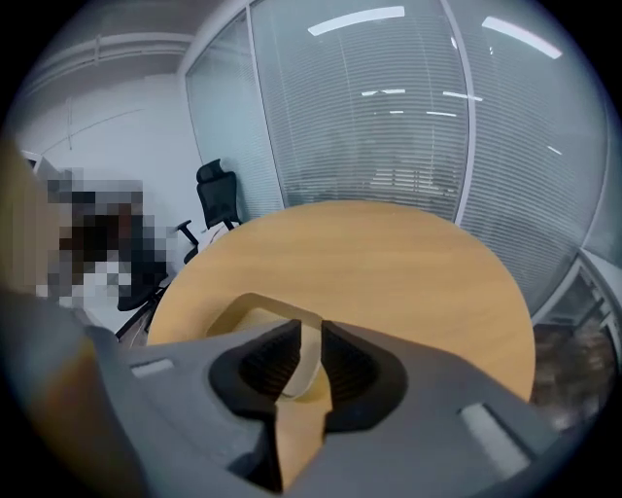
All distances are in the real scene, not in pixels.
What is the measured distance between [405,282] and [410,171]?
0.60 meters

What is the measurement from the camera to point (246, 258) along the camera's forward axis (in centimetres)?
41.4

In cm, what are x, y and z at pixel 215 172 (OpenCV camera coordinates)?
(-89.1, -68.3, 112.2)

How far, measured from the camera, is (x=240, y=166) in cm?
108.5

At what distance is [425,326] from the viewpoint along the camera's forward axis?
0.18 metres

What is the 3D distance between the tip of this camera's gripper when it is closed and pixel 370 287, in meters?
0.20

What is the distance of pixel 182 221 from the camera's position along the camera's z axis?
1.40 metres

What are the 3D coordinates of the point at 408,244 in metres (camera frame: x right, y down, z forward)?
(0.268, -0.006, 0.365)

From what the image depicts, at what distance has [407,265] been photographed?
0.30m

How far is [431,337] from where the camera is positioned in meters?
0.16

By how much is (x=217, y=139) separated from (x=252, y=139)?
505 mm

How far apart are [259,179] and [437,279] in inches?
48.05

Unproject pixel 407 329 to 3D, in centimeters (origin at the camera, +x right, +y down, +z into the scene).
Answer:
(14.8, 12.7, 18.6)

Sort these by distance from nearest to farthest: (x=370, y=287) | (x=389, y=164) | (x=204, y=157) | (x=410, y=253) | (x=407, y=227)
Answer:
1. (x=370, y=287)
2. (x=410, y=253)
3. (x=407, y=227)
4. (x=389, y=164)
5. (x=204, y=157)

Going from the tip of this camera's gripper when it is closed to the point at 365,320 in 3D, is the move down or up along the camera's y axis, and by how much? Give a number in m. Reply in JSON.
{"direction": "down", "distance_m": 0.065}

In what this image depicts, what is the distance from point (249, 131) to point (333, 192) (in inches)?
30.61

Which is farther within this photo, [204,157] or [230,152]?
[204,157]

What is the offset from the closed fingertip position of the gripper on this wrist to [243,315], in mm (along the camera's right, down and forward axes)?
(-113, 67, 123)

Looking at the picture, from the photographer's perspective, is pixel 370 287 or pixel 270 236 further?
pixel 270 236

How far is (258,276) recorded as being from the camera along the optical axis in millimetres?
339

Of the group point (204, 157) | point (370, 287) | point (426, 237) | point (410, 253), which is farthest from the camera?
point (204, 157)

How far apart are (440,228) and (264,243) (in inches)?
24.28

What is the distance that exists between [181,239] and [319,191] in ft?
5.71

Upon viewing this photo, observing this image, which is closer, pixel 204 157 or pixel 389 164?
pixel 389 164

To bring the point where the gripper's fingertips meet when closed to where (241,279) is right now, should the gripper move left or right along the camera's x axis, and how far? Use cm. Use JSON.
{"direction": "left", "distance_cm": 16.8}

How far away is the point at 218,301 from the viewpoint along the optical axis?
0.934 ft

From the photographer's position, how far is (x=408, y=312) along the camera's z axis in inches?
8.21
